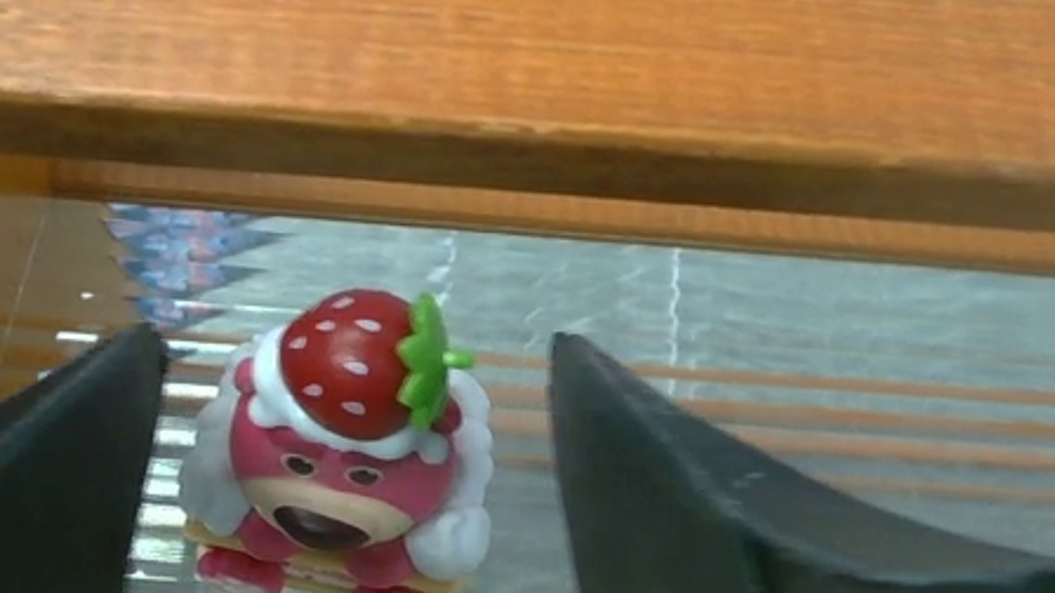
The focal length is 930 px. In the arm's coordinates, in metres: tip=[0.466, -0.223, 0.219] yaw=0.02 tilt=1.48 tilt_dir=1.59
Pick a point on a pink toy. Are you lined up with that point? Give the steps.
Pink toy: at (335, 476)
Spot straight below the gripper: (355, 350)
Error right in the picture ≈ -0.002 m
Error up in the picture ≈ -0.023 m
Picture right, in the arm's axes = (cos(yaw), sin(yaw)) = (cos(0.02), sin(0.02)) = (1.000, 0.020)
Picture up, in the arm's axes = (-sin(yaw), cos(yaw)) = (-0.020, 1.000)
Move = error right · picture right + error up · picture up = -0.002 · (1.000, 0.020) + (-0.023) · (-0.020, 1.000) = (-0.002, -0.023) m
Target = tip + move = (0.466, -0.223) + (-0.002, -0.023) = (0.464, -0.246) m
Distance to move = √((-0.002)² + (-0.023)²) = 0.023 m
Lined up (within 0.02 m)? 0.023 ≥ 0.02, so no
